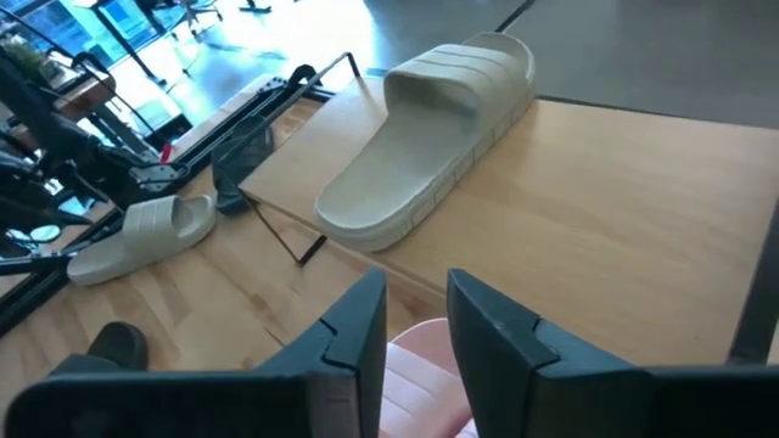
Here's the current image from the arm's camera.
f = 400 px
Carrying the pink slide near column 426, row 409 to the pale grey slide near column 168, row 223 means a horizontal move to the left in the frame.
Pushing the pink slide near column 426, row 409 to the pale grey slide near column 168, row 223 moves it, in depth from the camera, farther
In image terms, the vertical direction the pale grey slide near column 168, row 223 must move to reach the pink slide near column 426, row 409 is down.
